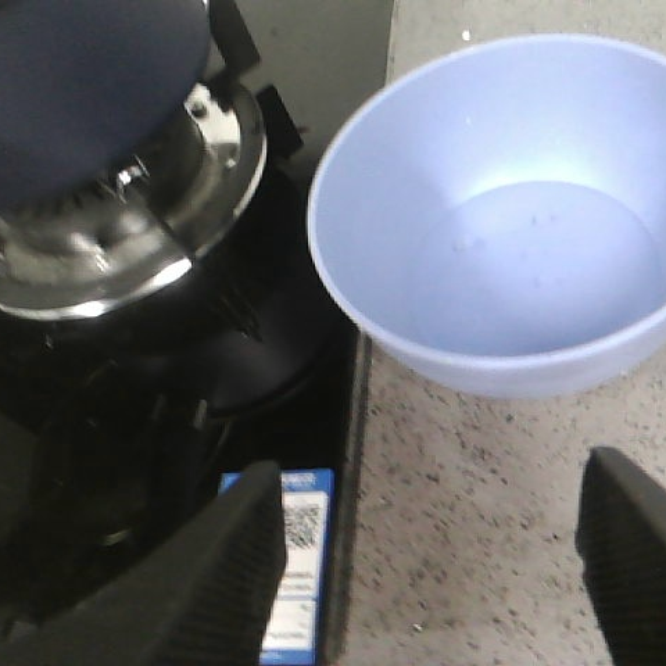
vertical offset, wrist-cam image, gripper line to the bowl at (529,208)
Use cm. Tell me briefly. Move 0.9 cm up.
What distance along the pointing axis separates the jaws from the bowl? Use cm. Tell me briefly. That'd be 20.8 cm.
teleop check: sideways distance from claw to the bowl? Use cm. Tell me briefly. Maybe 4.6 cm right.
